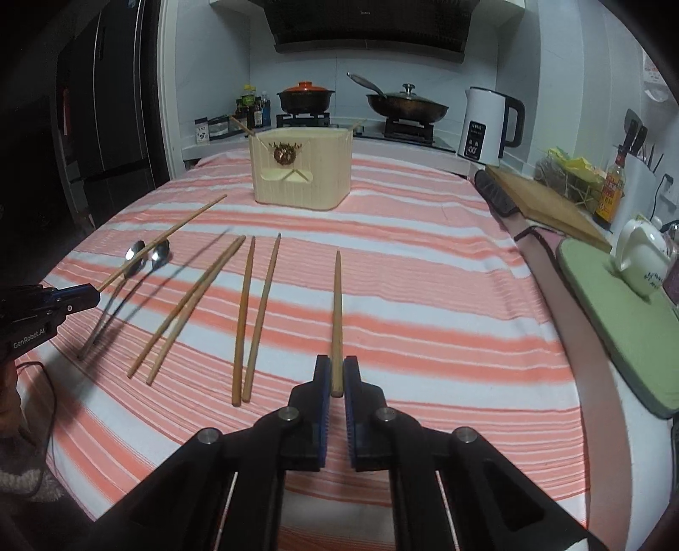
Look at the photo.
Input: I'd like the distance from the camera to the surface at 305,271.
Options: 61.5 cm | 28.9 cm | 13.6 cm
Output: 28.9 cm
Input: What distance separates the surface at 411,186 from the camera?
Options: 110.2 cm | 52.7 cm
Output: 52.7 cm
Input: Find out if the surface at 209,274 is farther than 60 cm from the camera
Options: No | Yes
Output: No
